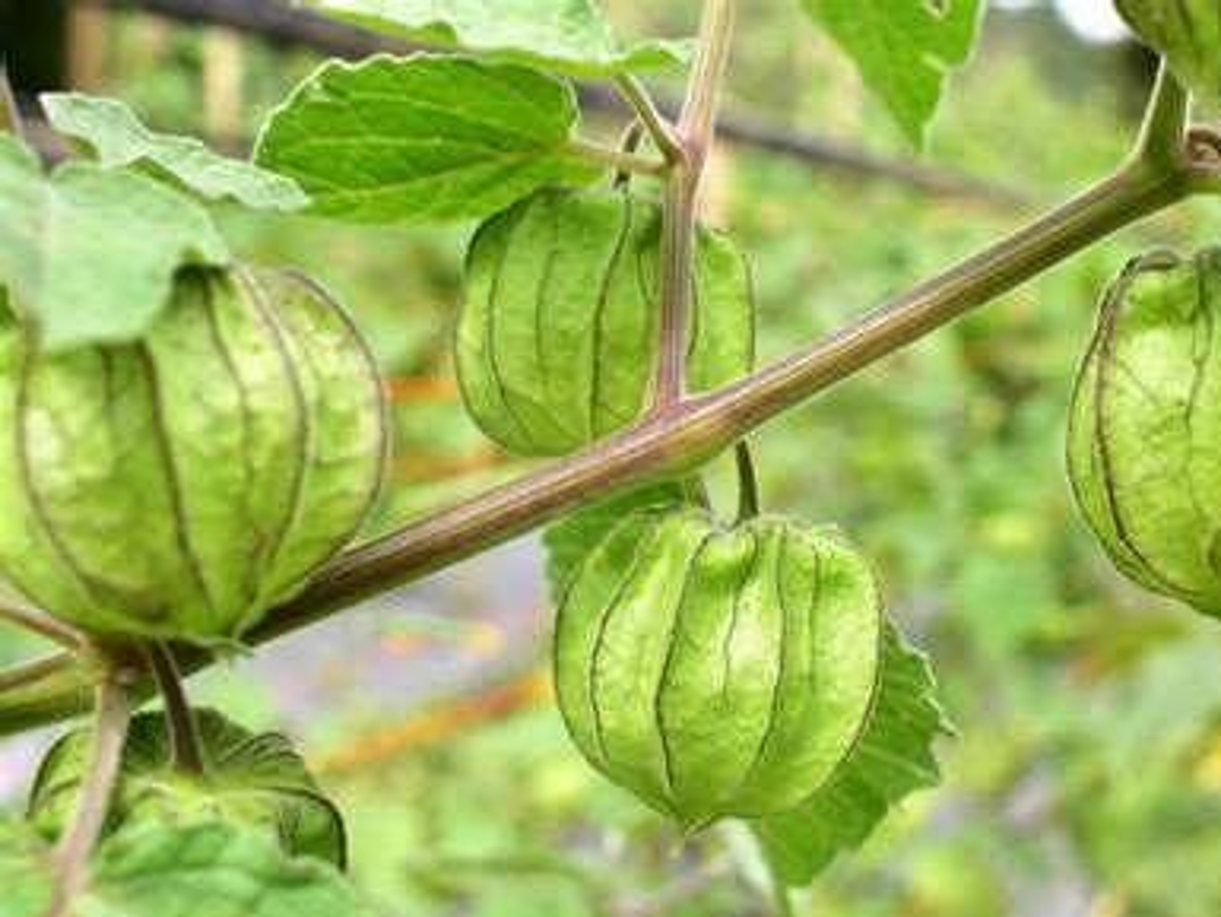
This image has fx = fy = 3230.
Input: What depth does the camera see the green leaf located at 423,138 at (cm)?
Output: Close to 29.7 cm.
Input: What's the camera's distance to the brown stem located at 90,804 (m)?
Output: About 0.243 m from the camera.
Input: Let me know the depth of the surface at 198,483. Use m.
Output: Roughly 0.238 m.
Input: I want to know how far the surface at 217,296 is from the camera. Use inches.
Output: The surface at 217,296 sits about 9.5 in away.
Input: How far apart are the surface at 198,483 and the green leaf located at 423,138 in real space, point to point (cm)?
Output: approx 6.8 cm
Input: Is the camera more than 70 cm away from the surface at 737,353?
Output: No
